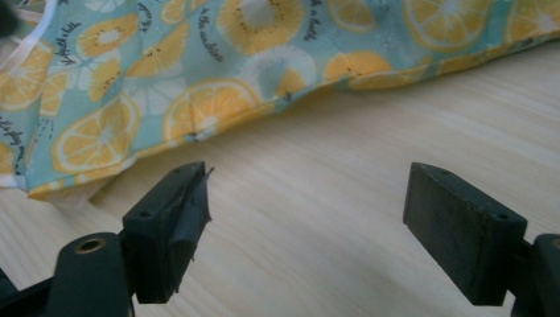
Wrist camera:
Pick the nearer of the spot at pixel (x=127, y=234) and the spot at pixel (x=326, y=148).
spot at pixel (x=127, y=234)

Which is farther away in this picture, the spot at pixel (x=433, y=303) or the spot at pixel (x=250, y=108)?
spot at pixel (x=250, y=108)

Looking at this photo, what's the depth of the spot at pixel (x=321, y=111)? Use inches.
6.8

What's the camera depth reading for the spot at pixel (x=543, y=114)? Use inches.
6.0

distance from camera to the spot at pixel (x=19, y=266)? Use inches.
5.6

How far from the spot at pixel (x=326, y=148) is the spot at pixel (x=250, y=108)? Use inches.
1.8

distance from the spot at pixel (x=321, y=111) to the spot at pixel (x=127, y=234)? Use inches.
5.2

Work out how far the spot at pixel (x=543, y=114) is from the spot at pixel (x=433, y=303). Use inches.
4.8

